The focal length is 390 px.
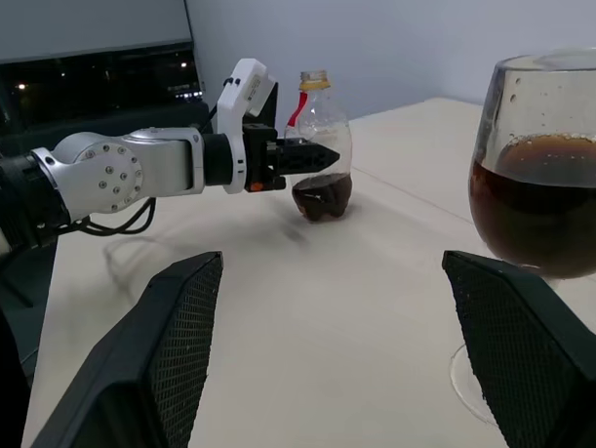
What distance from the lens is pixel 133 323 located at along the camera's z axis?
6.6 centimetres

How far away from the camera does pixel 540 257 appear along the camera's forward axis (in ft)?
0.475

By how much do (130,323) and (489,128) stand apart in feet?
0.465

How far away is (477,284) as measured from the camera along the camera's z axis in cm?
8.5

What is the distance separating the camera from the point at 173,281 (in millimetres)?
76

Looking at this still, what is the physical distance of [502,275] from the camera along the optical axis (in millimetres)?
76

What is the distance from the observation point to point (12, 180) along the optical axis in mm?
264

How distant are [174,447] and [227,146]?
11.92 inches

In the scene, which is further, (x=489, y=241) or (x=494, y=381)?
(x=489, y=241)

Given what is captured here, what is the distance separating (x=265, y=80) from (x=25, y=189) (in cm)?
21.3

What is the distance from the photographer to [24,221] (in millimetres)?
272

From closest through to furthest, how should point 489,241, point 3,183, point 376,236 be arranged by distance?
point 489,241, point 3,183, point 376,236

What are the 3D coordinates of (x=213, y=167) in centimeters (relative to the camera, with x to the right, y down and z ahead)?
(-7.6, -5.1, 34.7)

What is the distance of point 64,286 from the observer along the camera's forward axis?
370mm

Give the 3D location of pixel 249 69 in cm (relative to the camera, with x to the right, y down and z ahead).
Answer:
(-4.2, -13.4, 33.7)

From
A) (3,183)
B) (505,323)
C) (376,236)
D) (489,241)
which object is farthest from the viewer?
(376,236)

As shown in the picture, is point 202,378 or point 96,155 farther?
point 96,155

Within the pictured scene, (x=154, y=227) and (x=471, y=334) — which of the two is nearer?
(x=471, y=334)

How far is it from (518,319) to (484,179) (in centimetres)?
9.5

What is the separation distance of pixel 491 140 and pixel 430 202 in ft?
0.968

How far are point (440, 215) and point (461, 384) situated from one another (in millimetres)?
212

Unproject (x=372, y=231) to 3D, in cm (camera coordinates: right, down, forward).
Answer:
(7.5, 0.8, 39.0)

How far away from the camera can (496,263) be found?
0.085 meters
